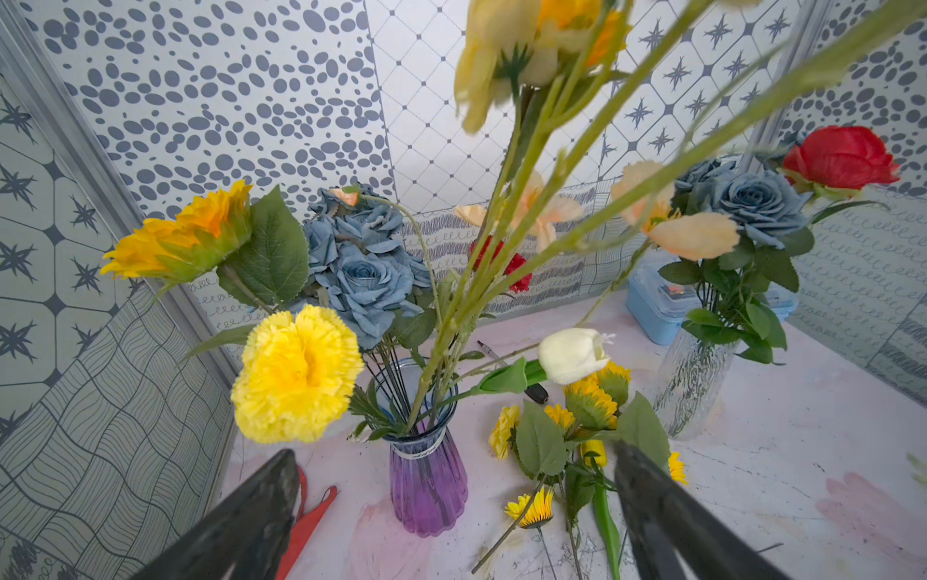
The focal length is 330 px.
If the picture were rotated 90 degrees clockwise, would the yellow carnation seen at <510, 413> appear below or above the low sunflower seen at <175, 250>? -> below
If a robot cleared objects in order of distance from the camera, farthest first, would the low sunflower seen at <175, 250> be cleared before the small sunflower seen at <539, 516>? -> no
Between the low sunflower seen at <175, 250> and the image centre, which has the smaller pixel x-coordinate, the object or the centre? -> the object
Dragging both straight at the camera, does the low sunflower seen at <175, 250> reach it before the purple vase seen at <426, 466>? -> yes
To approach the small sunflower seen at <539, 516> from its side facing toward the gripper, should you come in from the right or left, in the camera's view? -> left
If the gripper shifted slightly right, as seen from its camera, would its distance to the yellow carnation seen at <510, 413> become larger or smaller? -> smaller
